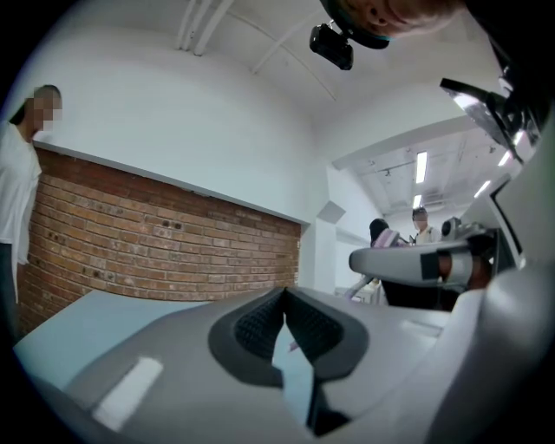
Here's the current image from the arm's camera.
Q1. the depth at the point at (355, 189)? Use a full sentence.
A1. The depth of the point at (355, 189) is 255 cm.

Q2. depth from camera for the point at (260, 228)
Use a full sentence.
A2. Along the camera's viewing axis, the point at (260, 228) is 101 cm out.

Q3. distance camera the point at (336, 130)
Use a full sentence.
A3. From the lens, the point at (336, 130) is about 134 cm away.

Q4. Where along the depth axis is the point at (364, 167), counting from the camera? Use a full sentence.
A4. The camera sees the point at (364, 167) at a depth of 262 cm.

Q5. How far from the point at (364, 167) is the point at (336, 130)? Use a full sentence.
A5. Measured point to point, the point at (336, 130) and the point at (364, 167) are 183 cm apart.

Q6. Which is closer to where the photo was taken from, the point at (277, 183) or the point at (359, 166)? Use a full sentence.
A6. In this photo, of the point at (277, 183) and the point at (359, 166), the one closer to the camera is the point at (277, 183).

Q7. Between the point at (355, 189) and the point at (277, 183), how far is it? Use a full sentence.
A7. The straight-line distance between the point at (277, 183) and the point at (355, 189) is 228 cm.

